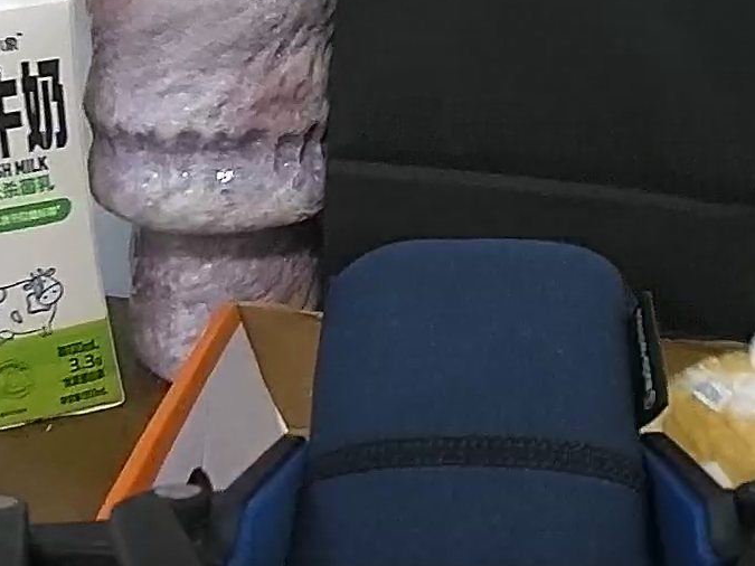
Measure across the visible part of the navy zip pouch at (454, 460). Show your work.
Actual size ≈ 5.6 cm
Edge pixels: (304, 460), (643, 460)
Apparent size = 643 - 304 = 339 px
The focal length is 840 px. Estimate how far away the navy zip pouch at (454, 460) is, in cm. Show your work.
Distance from the camera = focal length · actual size / apparent size = 840 · 5.6 / 339 = 13.9 cm
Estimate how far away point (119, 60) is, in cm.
32.8
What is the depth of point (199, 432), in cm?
28.7
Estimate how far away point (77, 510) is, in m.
0.313
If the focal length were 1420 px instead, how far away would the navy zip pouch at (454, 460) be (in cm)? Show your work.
Distance from the camera = focal length · actual size / apparent size = 1420 · 5.6 / 339 = 23.5 cm
